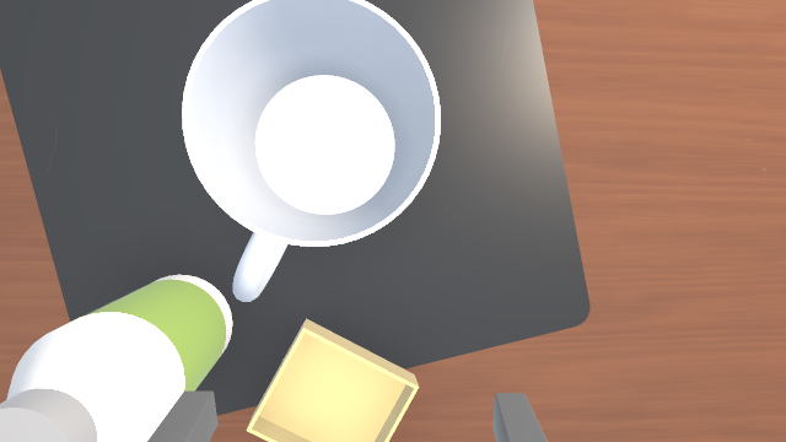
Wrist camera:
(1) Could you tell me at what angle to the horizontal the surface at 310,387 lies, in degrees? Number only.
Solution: 0
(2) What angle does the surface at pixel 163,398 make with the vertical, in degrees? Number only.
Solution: 27
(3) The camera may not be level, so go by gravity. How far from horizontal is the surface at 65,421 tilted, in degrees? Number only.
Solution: 90
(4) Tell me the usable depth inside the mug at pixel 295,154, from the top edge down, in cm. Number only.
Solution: 10
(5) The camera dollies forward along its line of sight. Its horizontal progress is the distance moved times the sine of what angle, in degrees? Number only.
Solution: 7
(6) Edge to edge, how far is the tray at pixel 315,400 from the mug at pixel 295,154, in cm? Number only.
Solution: 4
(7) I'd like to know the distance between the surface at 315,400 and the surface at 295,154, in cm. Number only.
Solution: 13
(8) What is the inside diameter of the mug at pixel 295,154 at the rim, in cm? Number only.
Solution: 8
